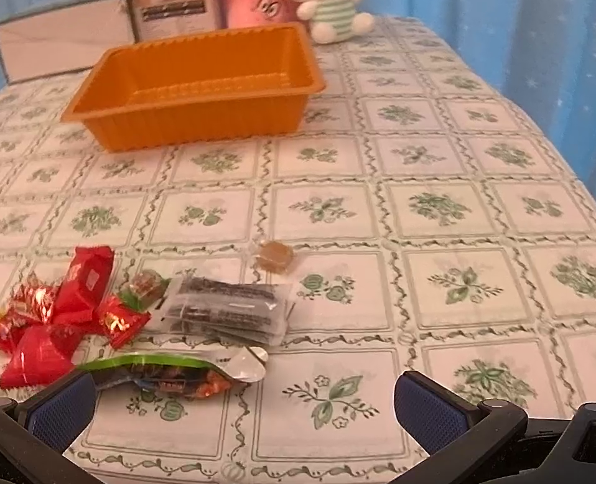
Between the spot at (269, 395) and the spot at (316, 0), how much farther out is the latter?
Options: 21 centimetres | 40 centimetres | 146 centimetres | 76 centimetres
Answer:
40 centimetres
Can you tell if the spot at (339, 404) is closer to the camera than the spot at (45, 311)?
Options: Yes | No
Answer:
Yes
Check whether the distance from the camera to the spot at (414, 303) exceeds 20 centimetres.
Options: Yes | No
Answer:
Yes
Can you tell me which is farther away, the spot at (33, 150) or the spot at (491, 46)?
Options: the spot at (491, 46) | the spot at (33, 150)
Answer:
the spot at (491, 46)
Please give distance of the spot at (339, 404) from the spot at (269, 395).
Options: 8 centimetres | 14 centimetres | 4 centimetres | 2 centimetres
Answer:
4 centimetres
